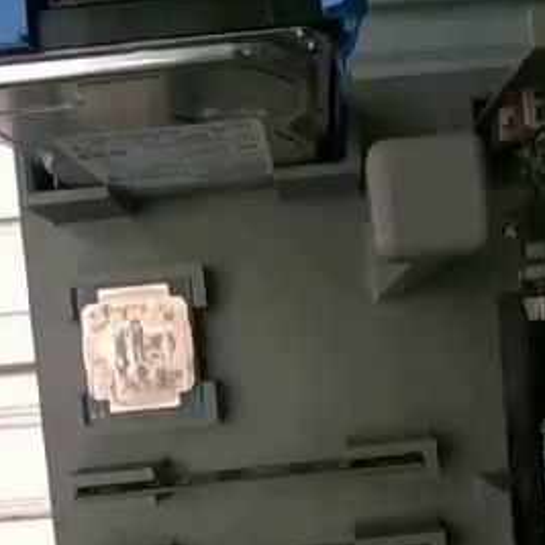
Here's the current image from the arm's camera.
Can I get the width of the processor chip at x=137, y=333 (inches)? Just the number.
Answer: 1.8
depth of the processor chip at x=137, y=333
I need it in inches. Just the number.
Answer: 12.6
